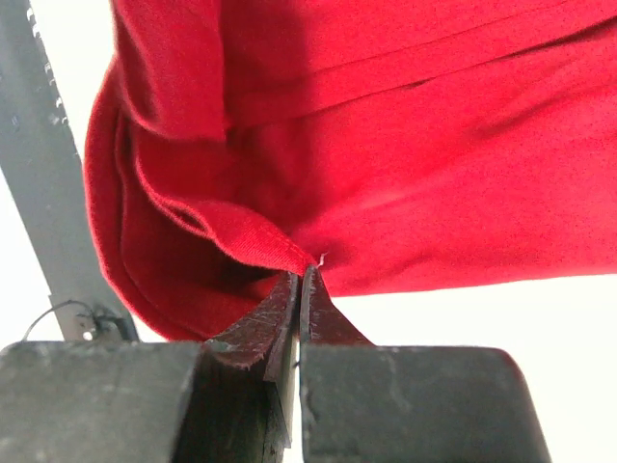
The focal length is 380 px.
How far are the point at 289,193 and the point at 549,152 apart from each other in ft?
0.413

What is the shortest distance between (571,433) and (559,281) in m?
0.095

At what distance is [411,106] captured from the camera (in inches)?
7.13

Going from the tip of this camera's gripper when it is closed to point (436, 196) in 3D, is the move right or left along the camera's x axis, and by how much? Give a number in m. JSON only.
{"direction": "right", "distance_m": 0.064}

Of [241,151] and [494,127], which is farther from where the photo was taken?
[241,151]

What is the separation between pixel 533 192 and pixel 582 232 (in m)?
0.028

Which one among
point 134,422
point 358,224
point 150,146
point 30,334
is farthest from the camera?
point 30,334

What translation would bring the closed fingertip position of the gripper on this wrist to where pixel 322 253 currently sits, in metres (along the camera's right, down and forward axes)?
(0.009, -0.005, 0.060)

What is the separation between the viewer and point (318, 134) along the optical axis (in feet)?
0.654

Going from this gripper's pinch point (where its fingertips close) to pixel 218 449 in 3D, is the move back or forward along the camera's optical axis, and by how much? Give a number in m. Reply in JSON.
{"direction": "back", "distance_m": 0.108}

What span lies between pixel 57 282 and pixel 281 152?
0.322 meters

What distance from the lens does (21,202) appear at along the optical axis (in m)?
0.365

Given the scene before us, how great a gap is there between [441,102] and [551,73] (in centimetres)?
4.5

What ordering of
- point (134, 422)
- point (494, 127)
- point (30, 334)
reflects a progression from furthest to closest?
point (30, 334)
point (494, 127)
point (134, 422)

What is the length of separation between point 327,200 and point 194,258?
7.6 cm

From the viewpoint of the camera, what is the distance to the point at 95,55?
268 millimetres

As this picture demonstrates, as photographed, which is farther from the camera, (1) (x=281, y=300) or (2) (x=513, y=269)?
(2) (x=513, y=269)

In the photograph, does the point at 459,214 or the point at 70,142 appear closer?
the point at 459,214

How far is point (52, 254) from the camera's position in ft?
1.222

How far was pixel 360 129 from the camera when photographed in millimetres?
193

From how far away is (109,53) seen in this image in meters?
0.263

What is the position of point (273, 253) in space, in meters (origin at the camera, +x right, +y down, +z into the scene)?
(-0.016, 0.009, 0.141)

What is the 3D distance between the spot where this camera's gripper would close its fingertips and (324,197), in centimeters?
6.8

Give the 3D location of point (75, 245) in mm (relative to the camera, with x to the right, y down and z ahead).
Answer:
(-226, 15, 352)

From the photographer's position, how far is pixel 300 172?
20.6 centimetres

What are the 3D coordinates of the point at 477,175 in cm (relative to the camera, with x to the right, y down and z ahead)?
(7.6, -2.6, 17.7)

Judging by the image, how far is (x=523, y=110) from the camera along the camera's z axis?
16.5cm
